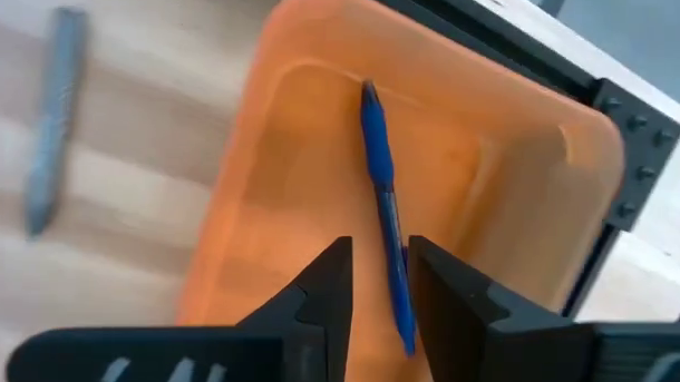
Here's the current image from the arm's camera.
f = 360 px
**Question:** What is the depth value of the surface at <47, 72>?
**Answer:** Depth: 5.4 inches.

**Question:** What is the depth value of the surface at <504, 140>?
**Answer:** Depth: 6.9 inches.

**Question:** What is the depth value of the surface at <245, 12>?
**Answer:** Depth: 5.8 inches.

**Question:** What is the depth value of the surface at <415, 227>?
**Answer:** Depth: 7.2 inches.

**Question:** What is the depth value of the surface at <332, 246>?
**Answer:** Depth: 3.8 inches.

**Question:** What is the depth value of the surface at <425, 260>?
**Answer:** Depth: 3.4 inches.

